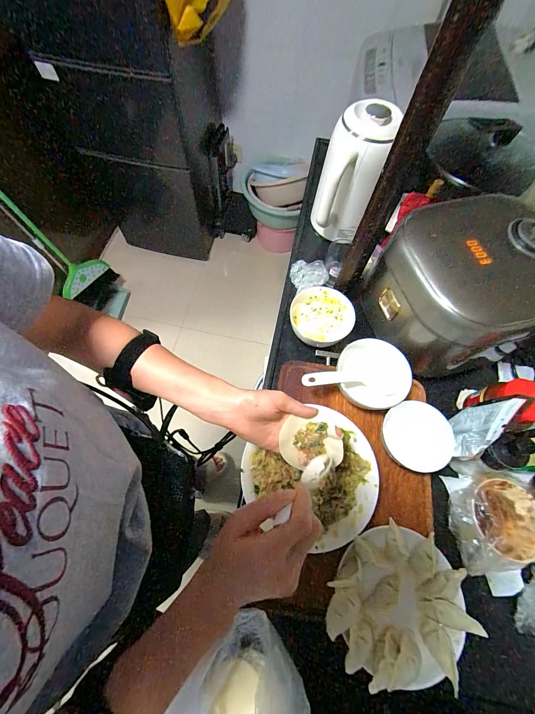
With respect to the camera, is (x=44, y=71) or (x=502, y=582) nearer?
(x=502, y=582)

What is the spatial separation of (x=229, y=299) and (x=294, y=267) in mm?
1614

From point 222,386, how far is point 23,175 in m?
1.715

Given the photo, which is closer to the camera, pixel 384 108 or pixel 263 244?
pixel 384 108

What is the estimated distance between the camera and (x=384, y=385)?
532mm

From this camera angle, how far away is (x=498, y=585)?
0.466 metres

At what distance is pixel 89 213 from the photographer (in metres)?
1.617

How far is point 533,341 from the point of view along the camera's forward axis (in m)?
0.611

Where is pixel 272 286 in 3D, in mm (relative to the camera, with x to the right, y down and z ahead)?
(33, -509, 2144)

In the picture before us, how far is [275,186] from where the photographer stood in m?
1.511

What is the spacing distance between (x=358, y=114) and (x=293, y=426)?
620 millimetres

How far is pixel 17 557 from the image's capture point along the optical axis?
0.537ft

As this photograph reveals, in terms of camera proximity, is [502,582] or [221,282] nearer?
[502,582]

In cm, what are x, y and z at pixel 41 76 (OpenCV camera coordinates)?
(-79.4, -98.2, 104.6)

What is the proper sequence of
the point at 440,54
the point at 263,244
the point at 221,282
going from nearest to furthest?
the point at 440,54 → the point at 263,244 → the point at 221,282

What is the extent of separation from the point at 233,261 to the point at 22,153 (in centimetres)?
114.8

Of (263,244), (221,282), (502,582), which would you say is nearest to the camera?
(502,582)

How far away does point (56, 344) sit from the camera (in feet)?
1.014

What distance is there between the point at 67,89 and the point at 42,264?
51.62 inches

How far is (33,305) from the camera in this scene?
0.271 metres

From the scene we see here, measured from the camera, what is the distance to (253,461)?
453 mm

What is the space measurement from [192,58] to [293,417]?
5.910ft

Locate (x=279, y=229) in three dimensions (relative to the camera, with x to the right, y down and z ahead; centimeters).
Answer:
(7.3, -74.9, 175.2)
